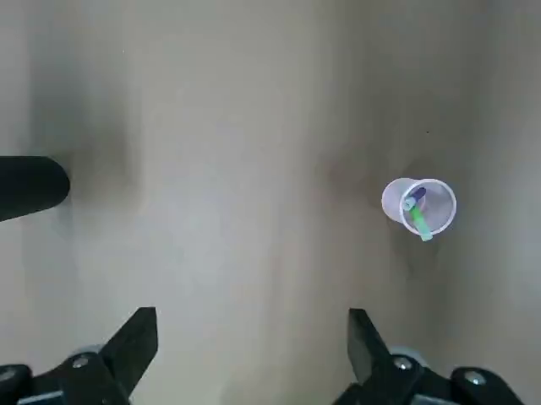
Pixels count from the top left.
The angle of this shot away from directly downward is 8°.
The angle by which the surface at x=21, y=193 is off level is 86°.
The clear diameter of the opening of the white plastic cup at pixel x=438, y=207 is 0.080 m.
